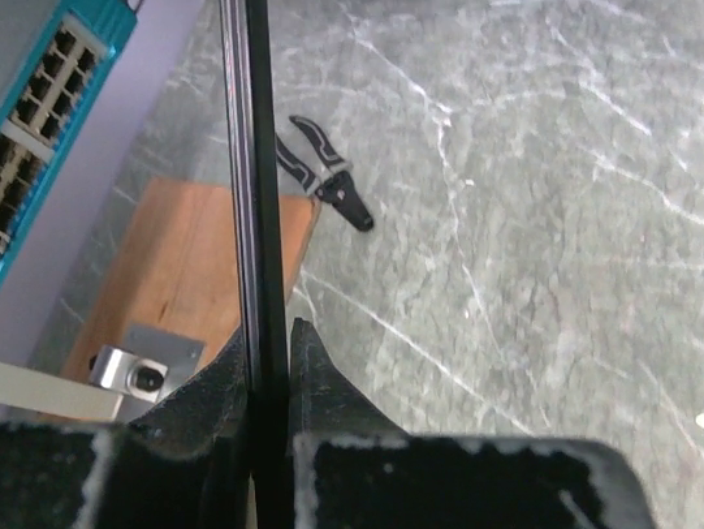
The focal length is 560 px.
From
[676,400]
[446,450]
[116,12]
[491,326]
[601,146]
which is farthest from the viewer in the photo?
[601,146]

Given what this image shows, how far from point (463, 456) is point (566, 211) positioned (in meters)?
0.504

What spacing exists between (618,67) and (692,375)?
0.290 metres

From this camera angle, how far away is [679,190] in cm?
48.2

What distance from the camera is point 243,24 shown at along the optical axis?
0.320 feet

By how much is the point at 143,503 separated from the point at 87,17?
310mm

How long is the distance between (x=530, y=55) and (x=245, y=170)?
0.550 m

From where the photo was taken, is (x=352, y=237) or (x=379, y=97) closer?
(x=352, y=237)

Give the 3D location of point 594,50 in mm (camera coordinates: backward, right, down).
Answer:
(-556, 232, -206)

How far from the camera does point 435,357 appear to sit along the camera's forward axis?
48.4 cm

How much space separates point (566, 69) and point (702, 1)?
132mm

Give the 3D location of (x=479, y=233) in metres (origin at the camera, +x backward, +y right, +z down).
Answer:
(-0.516, 0.114, -0.028)

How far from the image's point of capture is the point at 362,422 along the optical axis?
80 millimetres

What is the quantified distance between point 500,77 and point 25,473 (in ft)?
1.976

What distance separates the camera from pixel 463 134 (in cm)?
56.0

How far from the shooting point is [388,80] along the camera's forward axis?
0.614m

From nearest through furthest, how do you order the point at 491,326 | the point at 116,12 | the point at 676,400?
the point at 116,12 → the point at 676,400 → the point at 491,326

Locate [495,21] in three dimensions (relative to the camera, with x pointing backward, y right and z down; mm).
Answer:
(-604, 150, -257)

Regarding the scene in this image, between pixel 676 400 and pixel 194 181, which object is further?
pixel 194 181

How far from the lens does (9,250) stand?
0.264 meters

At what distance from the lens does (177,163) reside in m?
0.657

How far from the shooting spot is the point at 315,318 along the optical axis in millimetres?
528

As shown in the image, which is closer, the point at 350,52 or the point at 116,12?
the point at 116,12
